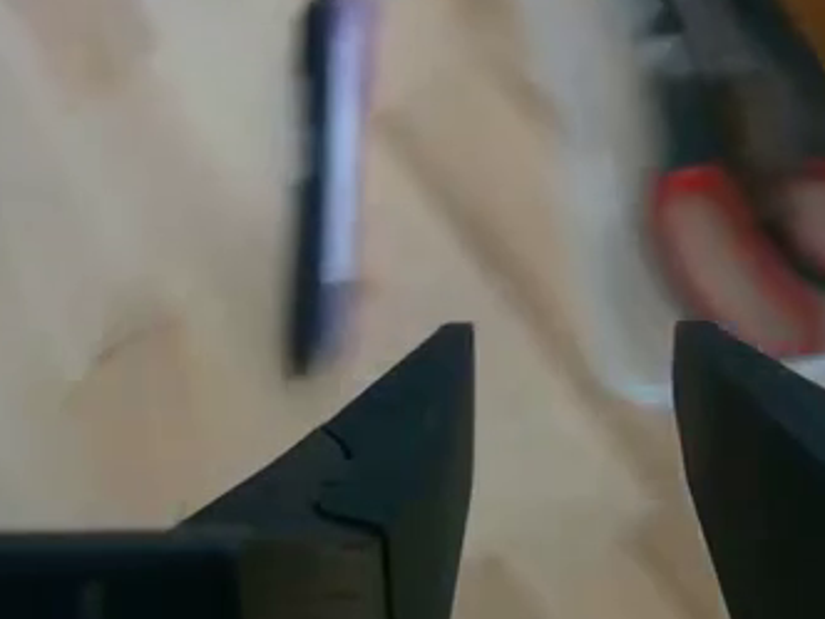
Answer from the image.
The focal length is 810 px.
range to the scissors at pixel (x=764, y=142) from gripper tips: 16.0 cm.
